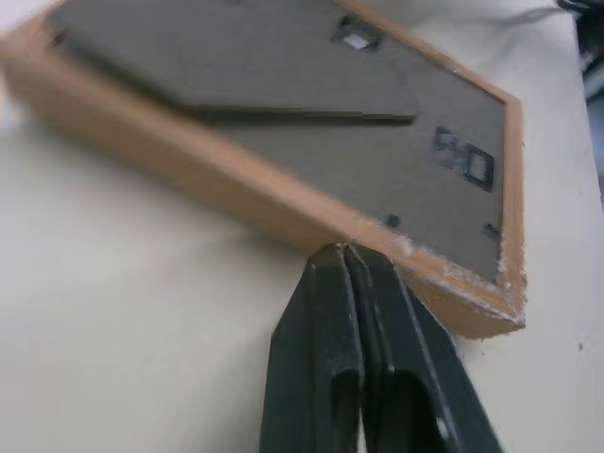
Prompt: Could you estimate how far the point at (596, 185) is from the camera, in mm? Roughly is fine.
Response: 221

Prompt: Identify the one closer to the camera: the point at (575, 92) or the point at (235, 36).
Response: point at (235, 36)

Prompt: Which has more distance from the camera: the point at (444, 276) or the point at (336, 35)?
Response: point at (336, 35)

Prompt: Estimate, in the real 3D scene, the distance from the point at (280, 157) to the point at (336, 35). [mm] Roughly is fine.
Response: 72

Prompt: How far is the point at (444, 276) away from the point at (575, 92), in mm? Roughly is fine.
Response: 261

